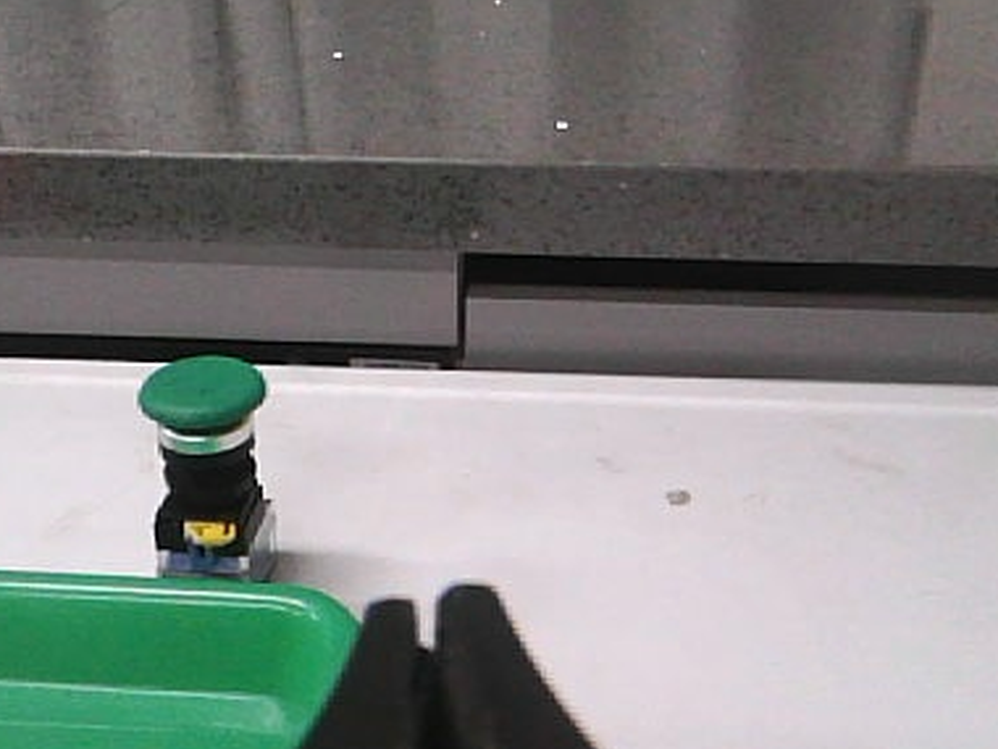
(1) tool tip to the green button, distance please
Tell me briefly.
Solution: The distance from the fingertips to the green button is 0.279m.
